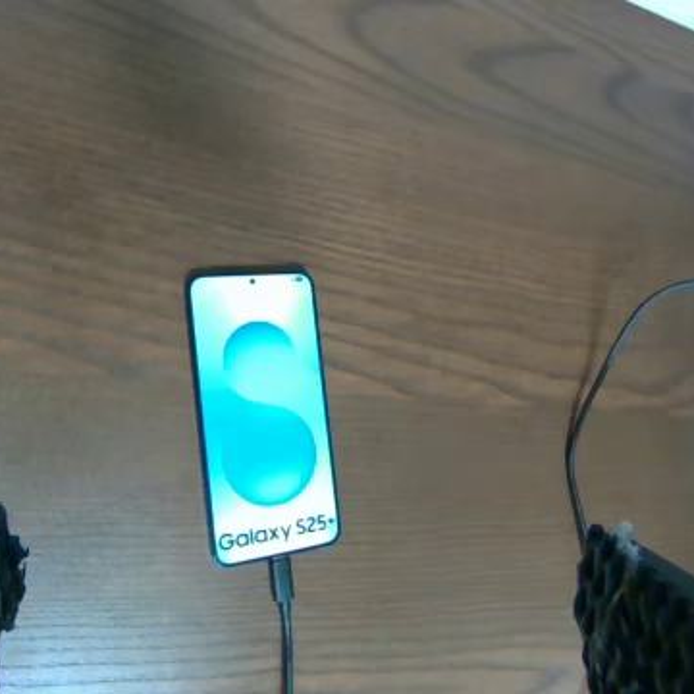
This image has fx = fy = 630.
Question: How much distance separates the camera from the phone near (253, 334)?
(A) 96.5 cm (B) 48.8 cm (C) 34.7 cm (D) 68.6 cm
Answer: (C) 34.7 cm

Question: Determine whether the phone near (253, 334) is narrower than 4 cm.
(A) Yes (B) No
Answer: (B) No

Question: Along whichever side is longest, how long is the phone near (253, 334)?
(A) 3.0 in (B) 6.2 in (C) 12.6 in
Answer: (B) 6.2 in

